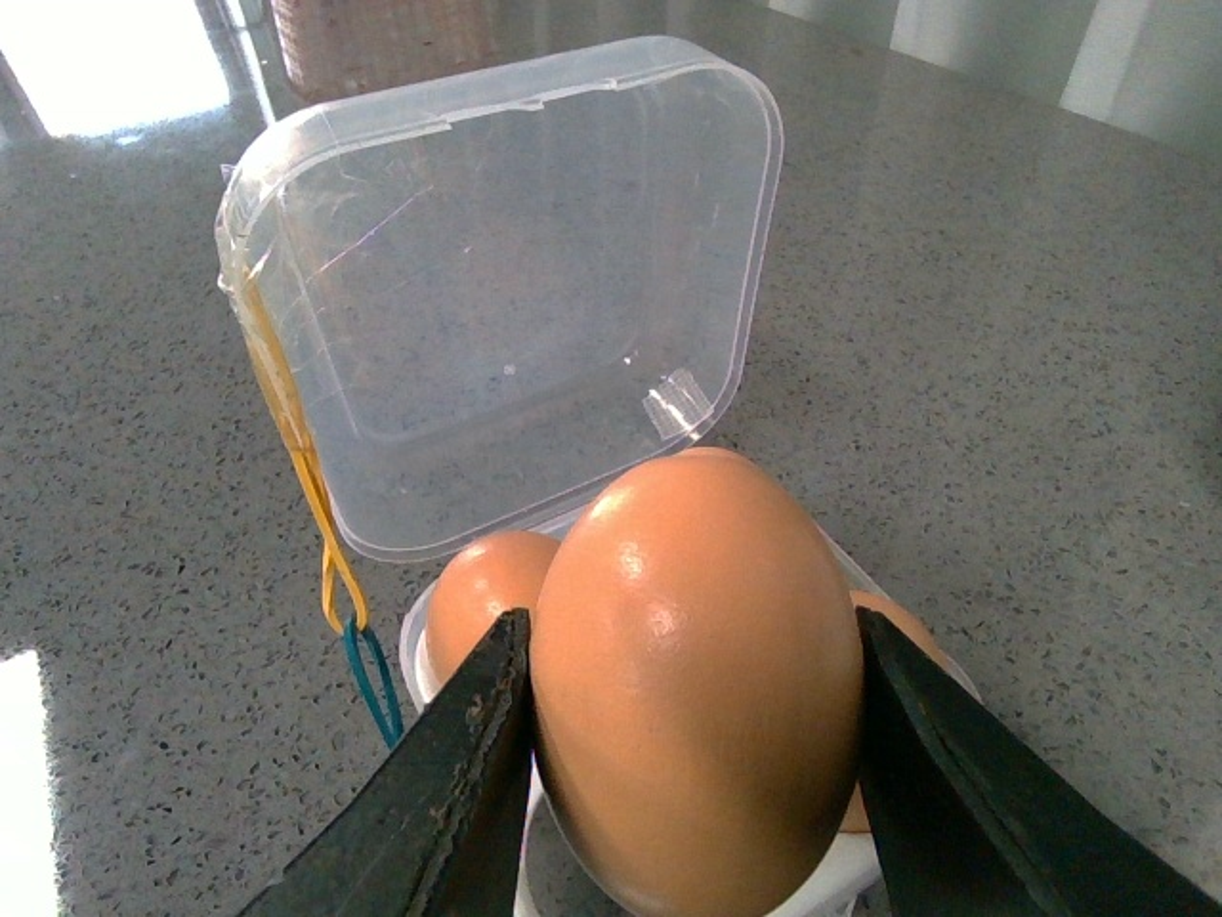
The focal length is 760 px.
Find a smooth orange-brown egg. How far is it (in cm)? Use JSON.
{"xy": [493, 577], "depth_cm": 14.8}
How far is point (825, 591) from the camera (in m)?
0.088
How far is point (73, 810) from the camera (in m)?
0.176
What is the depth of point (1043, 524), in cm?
23.5
